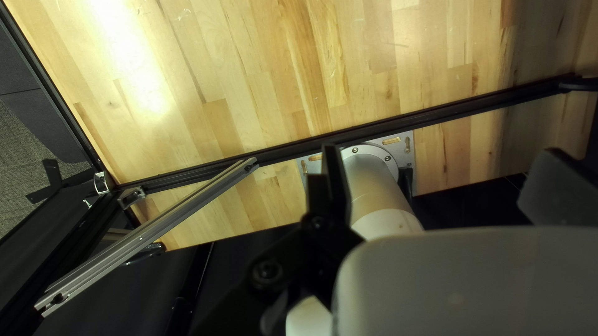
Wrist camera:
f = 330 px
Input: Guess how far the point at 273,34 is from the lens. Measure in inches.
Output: 17.1 inches
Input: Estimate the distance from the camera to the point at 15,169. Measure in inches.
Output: 61.2 inches
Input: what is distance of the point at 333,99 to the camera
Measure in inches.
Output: 19.0 inches
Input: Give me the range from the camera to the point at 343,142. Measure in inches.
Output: 19.9 inches
